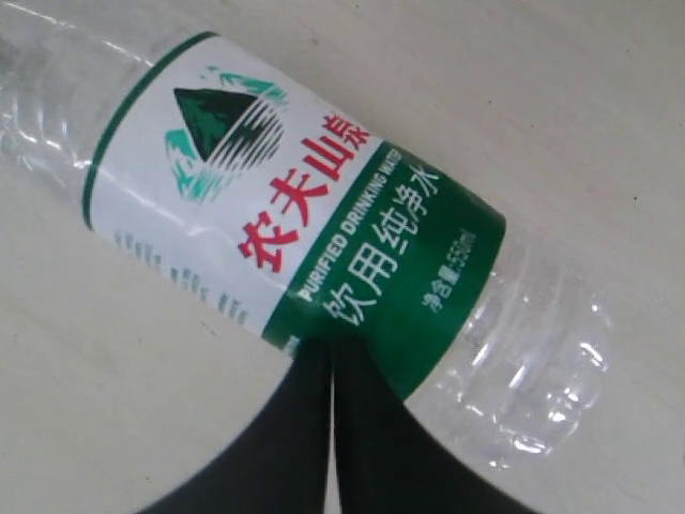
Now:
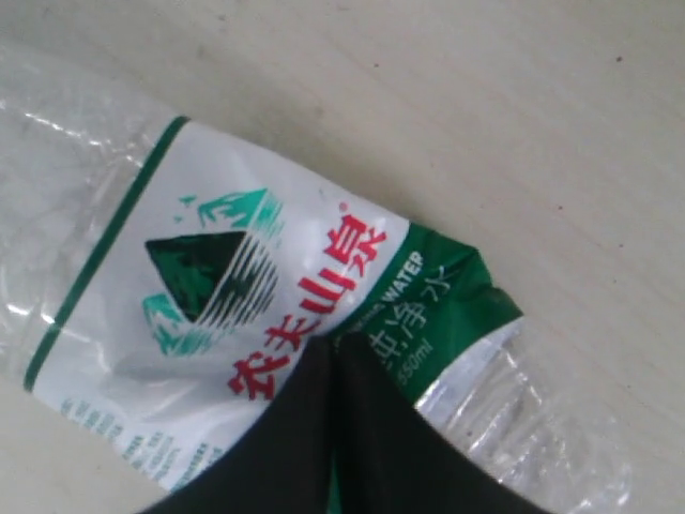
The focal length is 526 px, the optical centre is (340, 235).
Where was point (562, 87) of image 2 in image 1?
[457, 35]
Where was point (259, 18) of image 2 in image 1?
out of view
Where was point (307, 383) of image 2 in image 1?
on the gripper
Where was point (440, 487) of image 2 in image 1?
on the gripper
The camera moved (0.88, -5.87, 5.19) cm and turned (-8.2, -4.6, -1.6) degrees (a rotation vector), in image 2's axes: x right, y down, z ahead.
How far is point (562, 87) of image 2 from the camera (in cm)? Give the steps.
Match in image 1: (457, 35)
Lens distortion: small
Corrected for the turn = (457, 35) rotated by (8.2, 4.6, 1.6) degrees = (519, -58)
Disparity in y = -58 - 87 = -145 px
Pixels from centre = -58 - 235 = -293 px
Depth = (focal length * move down - pixels from centre * move ahead) / disparity = (526 * (-5.87) - (-293) * 5.19) / (-145) = (-3087.62 - (-1520.67)) / (-145) = -1566.95 / (-145) = 10.8 cm
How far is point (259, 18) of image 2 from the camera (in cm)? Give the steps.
Match in image 1: out of view, so can't triangulate
Depth by eye ≈ 12.0 cm
